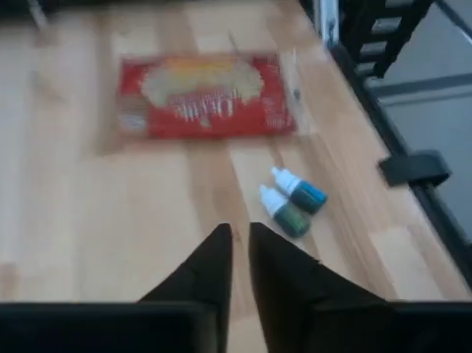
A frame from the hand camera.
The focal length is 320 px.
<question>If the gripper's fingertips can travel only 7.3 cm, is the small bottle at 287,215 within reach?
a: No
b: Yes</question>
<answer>a</answer>
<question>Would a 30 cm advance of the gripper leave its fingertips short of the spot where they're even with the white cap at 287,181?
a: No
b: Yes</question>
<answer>a</answer>
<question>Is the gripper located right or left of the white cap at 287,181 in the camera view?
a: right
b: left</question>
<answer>b</answer>
